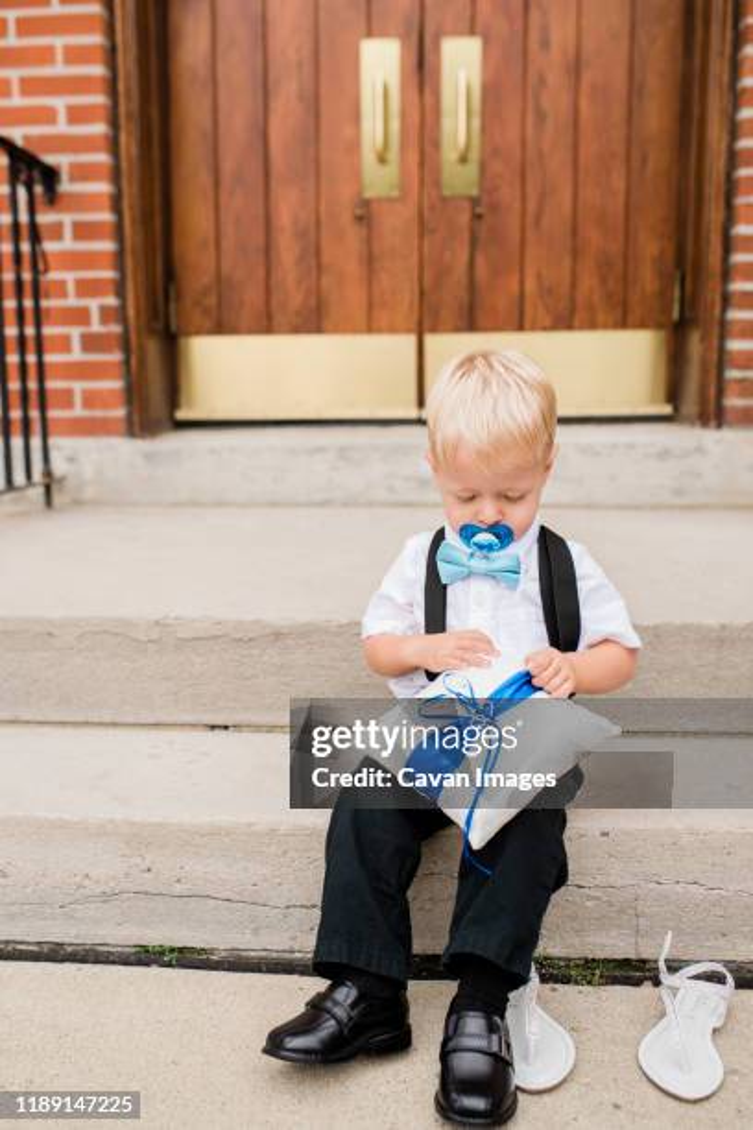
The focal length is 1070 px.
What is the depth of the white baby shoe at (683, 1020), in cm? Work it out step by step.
Edges: (705, 961), (675, 1099)
Actual span parallel to the image plane ≈ 18.9 cm
Apparent span = √((705 − 675)² + (1099 − 961)²) = 141 px
Distance from the camera = focal length × actual span ÷ apparent span = 1070 × 18.9 ÷ 141 = 143.4 cm
